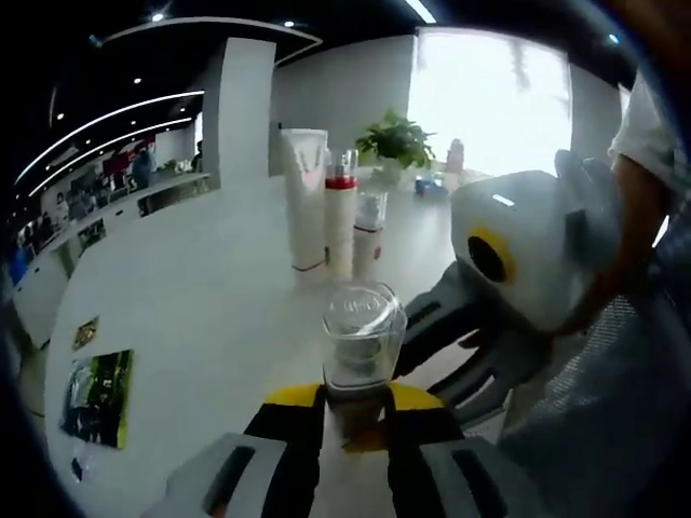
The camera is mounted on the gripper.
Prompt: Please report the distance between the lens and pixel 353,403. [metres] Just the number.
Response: 0.10

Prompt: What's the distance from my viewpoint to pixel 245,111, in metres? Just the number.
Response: 1.78

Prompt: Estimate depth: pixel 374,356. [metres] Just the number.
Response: 0.09

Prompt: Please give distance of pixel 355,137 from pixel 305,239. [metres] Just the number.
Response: 2.51

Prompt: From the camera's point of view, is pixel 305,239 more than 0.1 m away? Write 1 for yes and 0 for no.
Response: 1

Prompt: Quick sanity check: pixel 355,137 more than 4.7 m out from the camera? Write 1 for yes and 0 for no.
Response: 0

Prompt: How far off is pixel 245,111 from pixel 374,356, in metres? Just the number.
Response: 2.82

